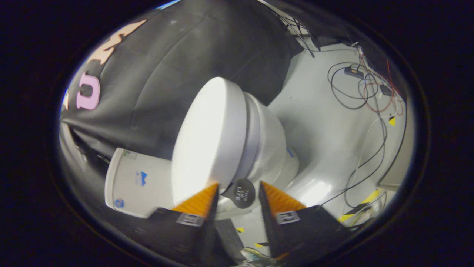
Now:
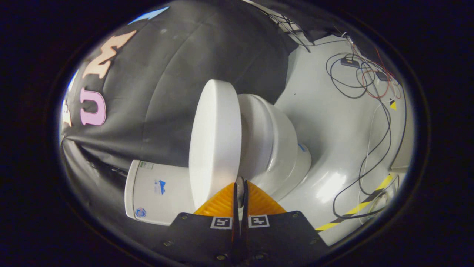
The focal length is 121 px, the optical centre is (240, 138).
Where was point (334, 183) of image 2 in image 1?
[318, 191]
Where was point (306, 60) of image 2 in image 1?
[308, 65]
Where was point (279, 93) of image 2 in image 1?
[274, 95]
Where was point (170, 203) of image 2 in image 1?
[149, 196]
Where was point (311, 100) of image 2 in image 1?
[306, 106]
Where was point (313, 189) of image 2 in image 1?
[296, 196]
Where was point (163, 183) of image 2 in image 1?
[144, 175]
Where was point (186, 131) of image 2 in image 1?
[174, 123]
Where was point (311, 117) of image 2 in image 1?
[303, 122]
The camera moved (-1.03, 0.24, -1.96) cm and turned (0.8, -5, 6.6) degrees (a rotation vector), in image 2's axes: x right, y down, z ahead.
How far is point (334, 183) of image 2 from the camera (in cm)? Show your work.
In image 1: (318, 191)
Lens distortion: too large to triangulate
Depth by eye: about 31.3 cm
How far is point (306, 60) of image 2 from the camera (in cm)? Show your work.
In image 1: (308, 65)
Lens distortion: too large to triangulate
Depth by eye: about 57.6 cm
